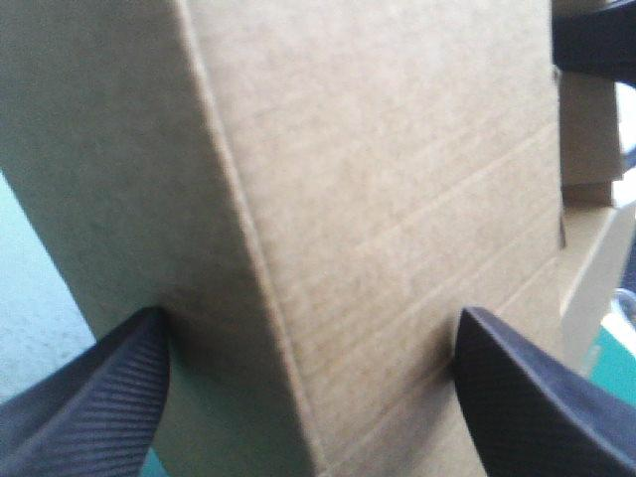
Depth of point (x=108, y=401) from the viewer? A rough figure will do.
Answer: 0.09 m
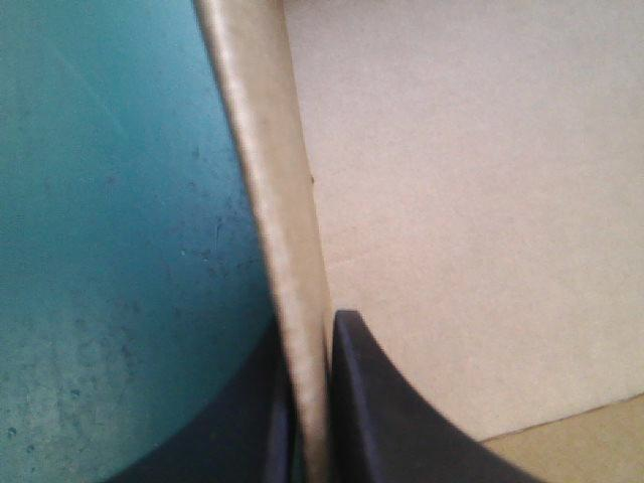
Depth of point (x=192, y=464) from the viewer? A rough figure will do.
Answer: 0.06 m
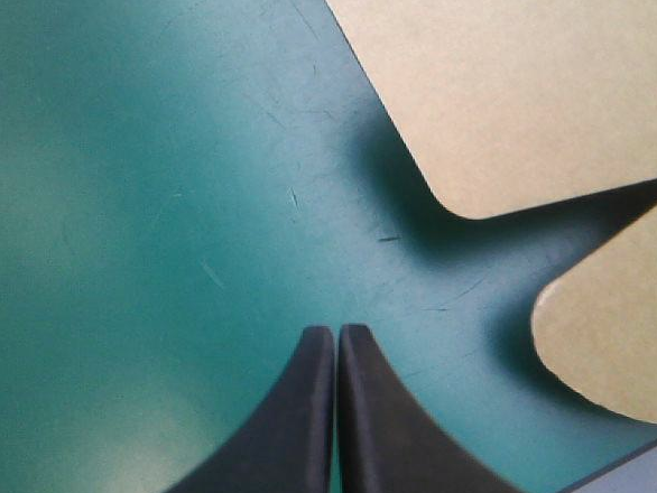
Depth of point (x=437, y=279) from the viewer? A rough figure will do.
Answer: 0.26 m
